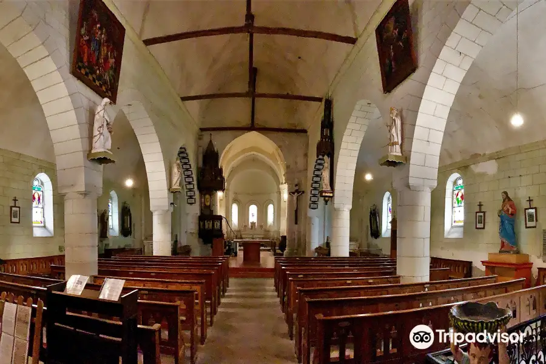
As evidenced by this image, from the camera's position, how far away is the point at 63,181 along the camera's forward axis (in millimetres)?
6488

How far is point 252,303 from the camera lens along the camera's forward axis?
7.97 m

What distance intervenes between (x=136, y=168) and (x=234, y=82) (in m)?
6.10

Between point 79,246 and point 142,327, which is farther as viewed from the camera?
point 79,246

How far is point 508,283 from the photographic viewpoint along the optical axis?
5.20 meters

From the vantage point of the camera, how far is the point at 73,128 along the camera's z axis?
630 centimetres

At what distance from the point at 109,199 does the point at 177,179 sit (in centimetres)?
555

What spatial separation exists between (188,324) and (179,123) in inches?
390

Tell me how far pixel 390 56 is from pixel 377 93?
1.12m

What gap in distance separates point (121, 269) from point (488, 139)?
9964 mm

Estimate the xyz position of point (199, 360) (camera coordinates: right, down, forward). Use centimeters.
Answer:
(-94, 230, 462)

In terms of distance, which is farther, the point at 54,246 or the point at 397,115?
the point at 54,246

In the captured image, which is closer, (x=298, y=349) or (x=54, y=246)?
(x=298, y=349)

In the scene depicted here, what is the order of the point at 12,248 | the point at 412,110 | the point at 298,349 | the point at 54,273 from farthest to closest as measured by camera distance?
the point at 12,248 > the point at 54,273 > the point at 412,110 > the point at 298,349

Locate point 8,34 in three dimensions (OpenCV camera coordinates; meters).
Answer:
(-4.00, -2.23, 5.42)

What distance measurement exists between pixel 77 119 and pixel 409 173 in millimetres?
5892

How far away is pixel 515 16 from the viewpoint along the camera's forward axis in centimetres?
659

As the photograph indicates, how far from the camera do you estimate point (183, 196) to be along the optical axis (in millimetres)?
16859

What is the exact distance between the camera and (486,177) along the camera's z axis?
408 inches

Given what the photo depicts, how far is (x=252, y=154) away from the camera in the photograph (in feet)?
80.7

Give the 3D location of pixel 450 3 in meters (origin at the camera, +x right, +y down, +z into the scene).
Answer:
(2.72, -2.73, 5.49)

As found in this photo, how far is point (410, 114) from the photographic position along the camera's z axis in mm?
6391

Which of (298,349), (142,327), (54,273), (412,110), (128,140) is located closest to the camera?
(142,327)
